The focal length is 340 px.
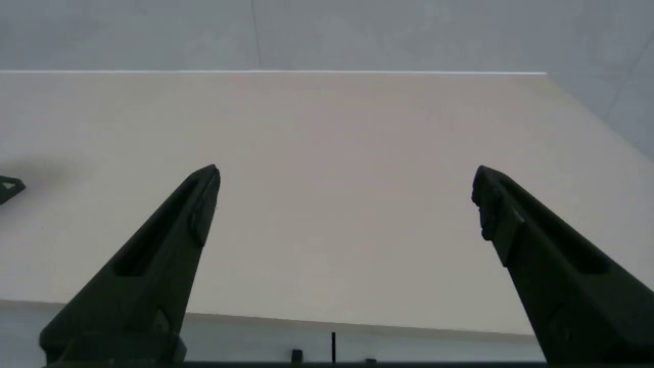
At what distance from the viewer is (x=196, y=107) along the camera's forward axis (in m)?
0.54

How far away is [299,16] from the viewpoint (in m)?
0.68

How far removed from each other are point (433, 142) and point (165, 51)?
62.1 centimetres

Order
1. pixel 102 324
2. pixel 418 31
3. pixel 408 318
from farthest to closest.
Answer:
pixel 418 31 → pixel 408 318 → pixel 102 324

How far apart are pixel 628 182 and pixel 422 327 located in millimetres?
353

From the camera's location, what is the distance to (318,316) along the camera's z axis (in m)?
0.28

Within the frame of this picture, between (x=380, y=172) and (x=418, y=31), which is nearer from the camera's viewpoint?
(x=380, y=172)

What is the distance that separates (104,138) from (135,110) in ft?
0.27

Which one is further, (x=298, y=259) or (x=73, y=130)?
(x=73, y=130)

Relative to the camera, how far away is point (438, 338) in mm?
287

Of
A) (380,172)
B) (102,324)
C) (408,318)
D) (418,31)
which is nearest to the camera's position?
(102,324)

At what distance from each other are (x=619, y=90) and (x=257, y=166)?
2.690 ft

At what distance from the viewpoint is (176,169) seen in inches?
16.63

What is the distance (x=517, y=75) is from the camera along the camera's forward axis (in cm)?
65.5

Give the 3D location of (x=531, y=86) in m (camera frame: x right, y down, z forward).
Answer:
(0.390, -0.185, 0.628)

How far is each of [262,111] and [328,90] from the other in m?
0.14

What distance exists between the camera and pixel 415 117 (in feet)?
1.72

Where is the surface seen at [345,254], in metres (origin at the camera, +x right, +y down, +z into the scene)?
(0.020, 0.068, 0.327)

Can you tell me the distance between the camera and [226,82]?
2.046 ft

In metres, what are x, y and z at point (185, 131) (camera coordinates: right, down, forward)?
(-0.205, -0.077, 0.489)

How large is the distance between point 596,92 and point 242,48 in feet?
2.59

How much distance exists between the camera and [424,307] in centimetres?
29.0

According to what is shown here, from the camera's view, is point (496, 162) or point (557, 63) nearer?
point (496, 162)
